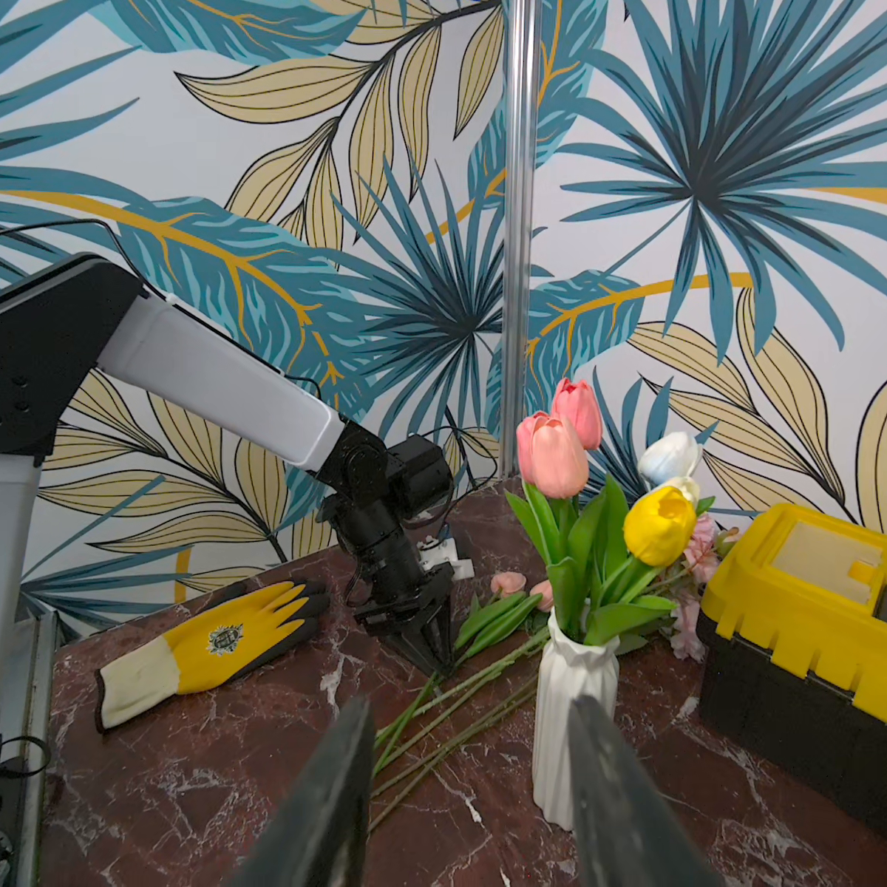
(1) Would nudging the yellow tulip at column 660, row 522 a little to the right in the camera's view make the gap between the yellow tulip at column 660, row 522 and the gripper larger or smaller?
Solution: larger
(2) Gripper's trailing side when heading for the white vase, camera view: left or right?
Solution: left
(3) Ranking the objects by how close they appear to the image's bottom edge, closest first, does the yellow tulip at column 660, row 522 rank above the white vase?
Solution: no
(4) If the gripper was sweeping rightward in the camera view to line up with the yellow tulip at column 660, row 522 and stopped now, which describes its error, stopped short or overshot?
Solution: stopped short
